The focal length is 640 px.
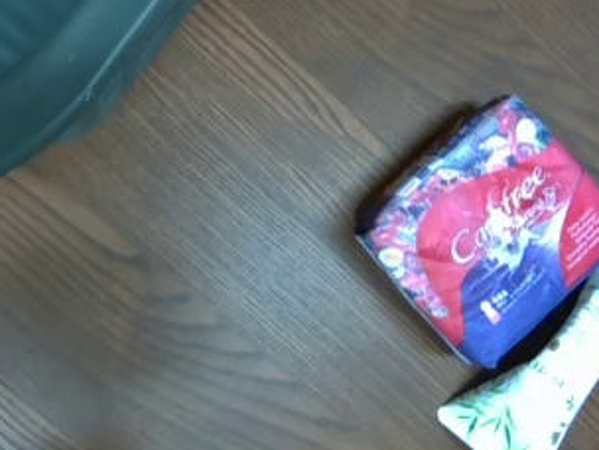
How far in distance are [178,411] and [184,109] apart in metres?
0.20

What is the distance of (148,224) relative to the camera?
405 mm

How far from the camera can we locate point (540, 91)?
46.9 cm

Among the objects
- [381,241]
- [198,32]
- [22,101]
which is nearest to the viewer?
[22,101]

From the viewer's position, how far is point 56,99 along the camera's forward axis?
0.587 ft

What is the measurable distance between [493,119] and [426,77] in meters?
0.07

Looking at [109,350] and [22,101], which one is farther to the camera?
[109,350]

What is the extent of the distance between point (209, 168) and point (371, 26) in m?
0.14

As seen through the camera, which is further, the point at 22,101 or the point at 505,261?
the point at 505,261

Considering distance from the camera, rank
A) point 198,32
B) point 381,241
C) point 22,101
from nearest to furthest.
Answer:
point 22,101 → point 381,241 → point 198,32

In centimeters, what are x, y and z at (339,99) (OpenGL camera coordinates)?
(2.5, 8.2, -43.6)

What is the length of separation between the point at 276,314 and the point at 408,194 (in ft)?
0.38

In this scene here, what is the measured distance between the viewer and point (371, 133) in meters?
0.44

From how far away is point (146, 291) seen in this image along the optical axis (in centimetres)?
40.4

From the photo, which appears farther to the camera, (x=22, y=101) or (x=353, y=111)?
(x=353, y=111)

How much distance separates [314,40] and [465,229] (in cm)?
15.8

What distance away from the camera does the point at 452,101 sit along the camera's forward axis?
0.45 m

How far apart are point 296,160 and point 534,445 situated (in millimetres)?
234

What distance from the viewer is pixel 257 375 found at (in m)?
0.42

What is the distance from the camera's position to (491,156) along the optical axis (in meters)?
0.40

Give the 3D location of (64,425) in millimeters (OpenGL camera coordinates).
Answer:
(-152, -128, -390)

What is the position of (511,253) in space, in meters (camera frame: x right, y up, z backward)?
(0.124, -0.018, -0.393)

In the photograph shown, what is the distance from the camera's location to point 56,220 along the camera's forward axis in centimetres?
39.2
